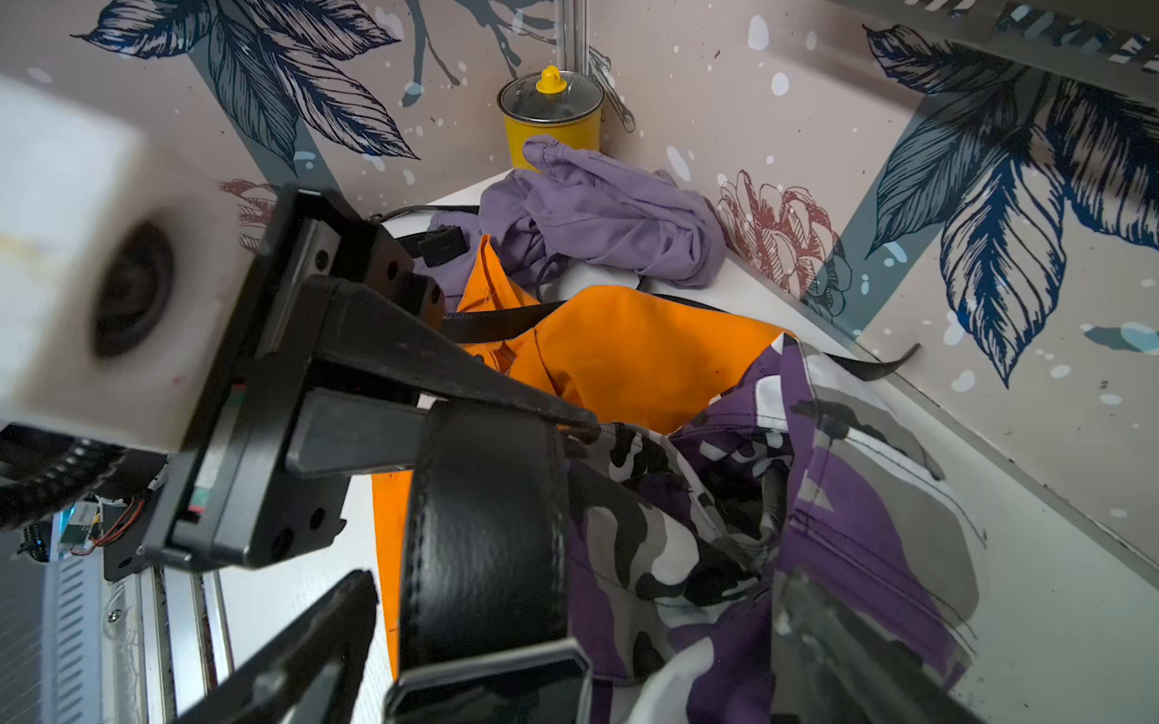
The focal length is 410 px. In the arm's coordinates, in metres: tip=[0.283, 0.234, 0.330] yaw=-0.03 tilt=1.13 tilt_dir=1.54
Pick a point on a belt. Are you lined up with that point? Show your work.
Belt: pixel (483, 520)
Going straight down, the gripper lands at: (579, 589)
Error right in the image ~ -0.021 m
Error up in the image ~ 0.010 m
Image right, in the arm's axes = (cos(yaw), sin(yaw)) = (cos(-0.03), sin(-0.03)) = (1.000, -0.030)
Image up, in the arm's axes = (-sin(yaw), cos(yaw)) = (0.030, 1.000)
Move = error right * image right + error up * image up = -0.021 * (1.000, -0.030) + 0.010 * (0.030, 1.000) = (-0.021, 0.011) m
New position = tip + move = (0.283, 0.234) + (-0.021, 0.011) = (0.262, 0.245) m
Length of the move = sqrt((-0.021)**2 + 0.011**2) = 0.024 m
Lined up (within 0.02 m)? 0.024 >= 0.02, so no
